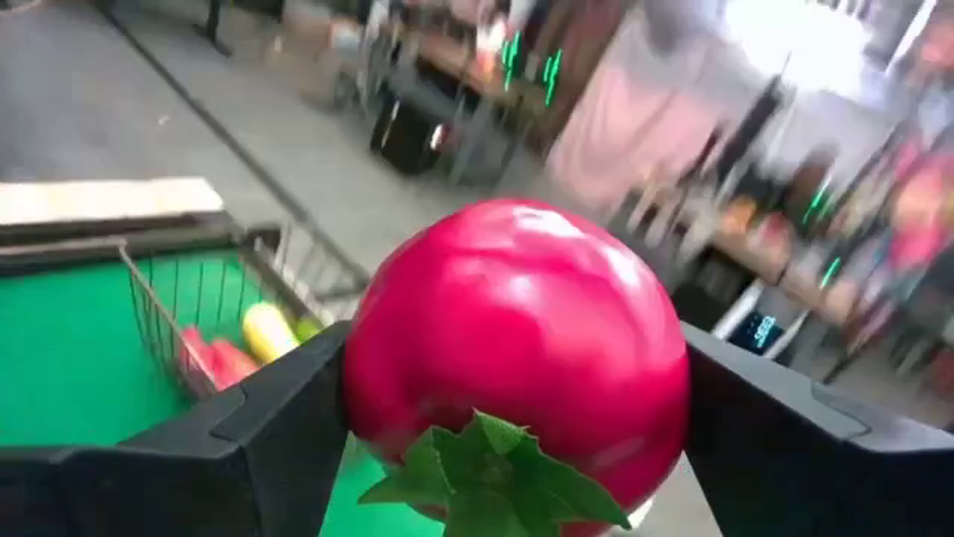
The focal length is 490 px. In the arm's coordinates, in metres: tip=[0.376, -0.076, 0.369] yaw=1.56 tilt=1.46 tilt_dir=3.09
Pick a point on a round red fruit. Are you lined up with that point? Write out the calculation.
Round red fruit: pixel (513, 351)
Spot straight below the gripper: (524, 350)
Offset right in the image ~ -0.012 m
Offset up in the image ~ -0.025 m
Image right, in the arm's axes = (cos(yaw), sin(yaw)) = (cos(1.56), sin(1.56)) = (0.011, 1.000)
Image up, in the arm's axes = (-sin(yaw), cos(yaw)) = (-1.000, 0.011)
Move = offset right * image right + offset up * image up = -0.012 * (0.011, 1.000) + (-0.025) * (-1.000, 0.011) = (0.025, -0.012) m
New position = tip + move = (0.376, -0.076) + (0.025, -0.012) = (0.401, -0.088) m
Distance to move = sqrt(0.025**2 + (-0.012)**2) = 0.028 m
Lined up (within 0.02 m)? 0.028 >= 0.02, so no
